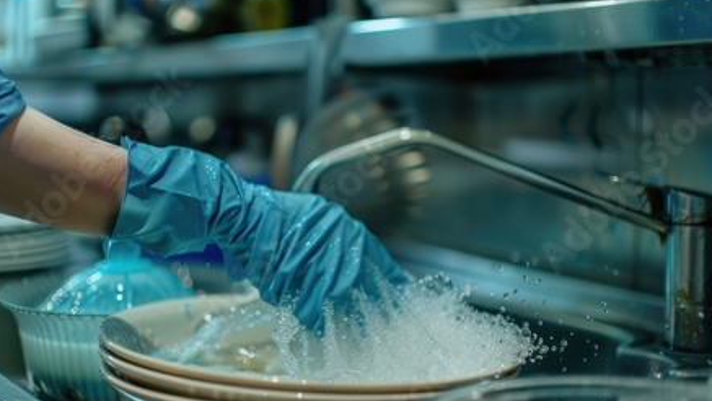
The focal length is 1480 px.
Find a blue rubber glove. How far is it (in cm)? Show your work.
Pixel: (250, 230)
Endpoints: (129, 181), (403, 282)
Apparent size = √((403 − 129)² + (282 − 181)²) = 292 px
Real size ≈ 17.7 cm
Distance = focal length × real size / apparent size = 1480 × 17.7 / 292 = 89.7 cm
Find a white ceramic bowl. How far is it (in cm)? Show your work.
Pixel: (183, 323)
Endpoints: (101, 326), (515, 372)
Apparent size = √((515 − 101)² + (372 − 326)²) = 417 px
Real size ≈ 26.4 cm
Distance = focal length × real size / apparent size = 1480 × 26.4 / 417 = 93.7 cm
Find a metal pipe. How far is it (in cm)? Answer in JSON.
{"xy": [668, 222], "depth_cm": 95.0}
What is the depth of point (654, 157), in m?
1.129
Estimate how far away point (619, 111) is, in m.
1.160
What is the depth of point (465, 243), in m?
1.350
